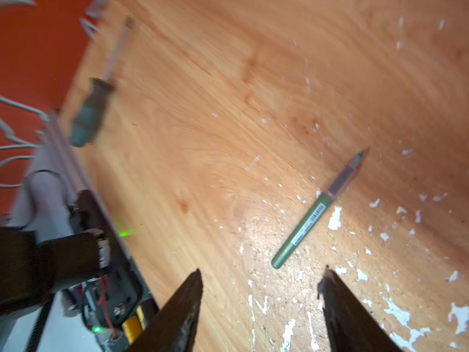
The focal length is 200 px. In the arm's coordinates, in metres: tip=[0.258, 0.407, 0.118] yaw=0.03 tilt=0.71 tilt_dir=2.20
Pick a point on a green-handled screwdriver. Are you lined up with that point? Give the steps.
Green-handled screwdriver: pixel (89, 116)
Spot straight below the gripper: (311, 238)
Gap right in the picture ≈ -0.339 m
Gap up in the picture ≈ 0.145 m
Picture right, in the arm's axes = (cos(yaw), sin(yaw)) = (cos(0.03), sin(0.03)) = (1.000, 0.030)
Picture up, in the arm's axes = (-sin(yaw), cos(yaw)) = (-0.030, 1.000)
Move = gap right × picture right + gap up × picture up = -0.339 × (1.000, 0.030) + 0.145 × (-0.030, 1.000) = (-0.343, 0.135) m
Target = tip + move = (0.258, 0.407) + (-0.343, 0.135) = (-0.085, 0.542) m
Length of the move = √((-0.343)² + 0.135²) = 0.369 m
Lined up (within 0.02 m)? 0.369 ≥ 0.02, so no
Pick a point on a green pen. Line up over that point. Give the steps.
Green pen: pixel (311, 218)
Spot straight below the gripper: (311, 238)
Gap right in the picture ≈ 0.003 m
Gap up in the picture ≈ 0.018 m
Picture right, in the arm's axes = (cos(yaw), sin(yaw)) = (cos(0.03), sin(0.03)) = (1.000, 0.030)
Picture up, in the arm's axes = (-sin(yaw), cos(yaw)) = (-0.030, 1.000)
Move = gap right × picture right + gap up × picture up = 0.003 × (1.000, 0.030) + 0.018 × (-0.030, 1.000) = (0.002, 0.018) m
Target = tip + move = (0.258, 0.407) + (0.002, 0.018) = (0.260, 0.425) m
Length of the move = √(0.002² + 0.018²) = 0.018 m
Lined up before moving (within 0.02 m)? 0.018 < 0.02, so yes
